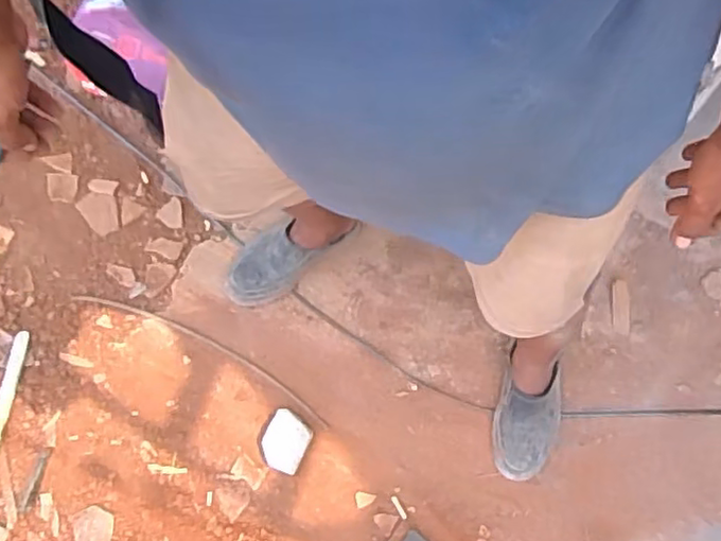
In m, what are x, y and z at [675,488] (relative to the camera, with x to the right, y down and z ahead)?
(0.555, 0.387, 1.172)

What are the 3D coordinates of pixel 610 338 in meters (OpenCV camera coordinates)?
(0.456, 0.130, 1.244)

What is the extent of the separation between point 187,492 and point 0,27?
850 millimetres

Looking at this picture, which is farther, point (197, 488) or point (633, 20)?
point (197, 488)

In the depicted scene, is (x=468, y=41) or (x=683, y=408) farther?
(x=683, y=408)

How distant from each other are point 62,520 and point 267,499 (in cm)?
36.0

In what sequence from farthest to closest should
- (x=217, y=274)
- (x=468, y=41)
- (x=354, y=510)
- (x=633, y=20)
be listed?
(x=217, y=274) → (x=354, y=510) → (x=633, y=20) → (x=468, y=41)

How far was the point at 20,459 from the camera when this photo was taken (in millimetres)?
1191

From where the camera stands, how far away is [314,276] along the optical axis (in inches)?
50.38

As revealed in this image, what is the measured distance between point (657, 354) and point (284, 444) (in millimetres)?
696

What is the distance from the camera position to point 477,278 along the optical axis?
0.760 meters

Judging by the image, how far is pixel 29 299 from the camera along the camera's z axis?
127.6 centimetres

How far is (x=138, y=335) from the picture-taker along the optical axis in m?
1.261

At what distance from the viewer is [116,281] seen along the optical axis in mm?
1293

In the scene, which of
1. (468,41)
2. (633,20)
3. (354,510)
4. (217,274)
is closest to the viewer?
(468,41)

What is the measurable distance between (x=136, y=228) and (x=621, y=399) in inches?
37.66

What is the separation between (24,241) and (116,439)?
0.416 meters

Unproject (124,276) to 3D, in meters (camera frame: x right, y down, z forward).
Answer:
(-0.442, 0.017, 1.297)

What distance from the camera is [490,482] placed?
46.48 inches

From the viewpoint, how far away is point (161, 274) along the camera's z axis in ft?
4.255

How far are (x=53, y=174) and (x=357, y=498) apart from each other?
0.840 meters

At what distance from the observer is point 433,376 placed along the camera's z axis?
1231 mm

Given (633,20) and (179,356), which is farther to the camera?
(179,356)
